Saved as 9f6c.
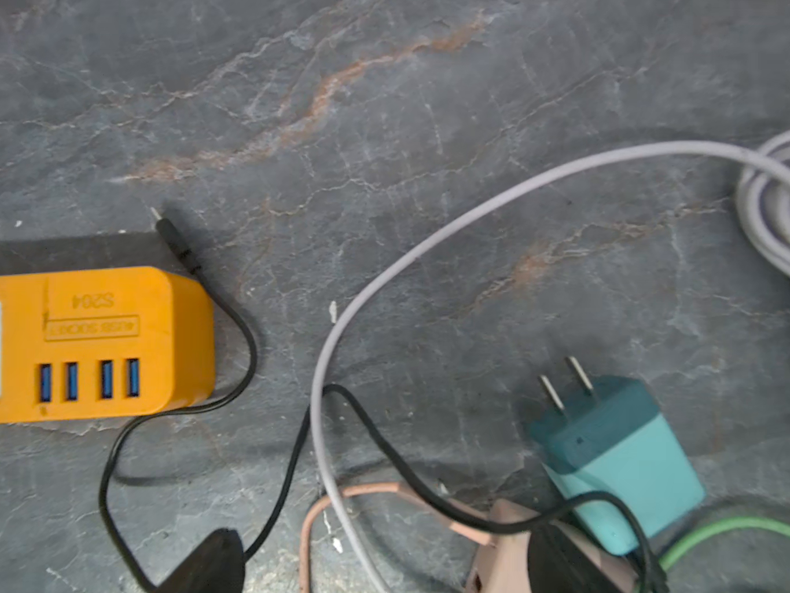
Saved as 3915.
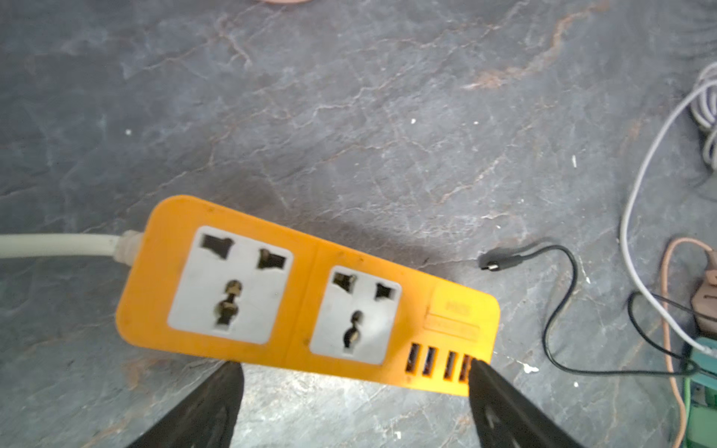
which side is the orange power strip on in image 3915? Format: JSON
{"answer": "left"}
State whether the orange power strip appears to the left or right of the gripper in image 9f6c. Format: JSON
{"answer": "left"}
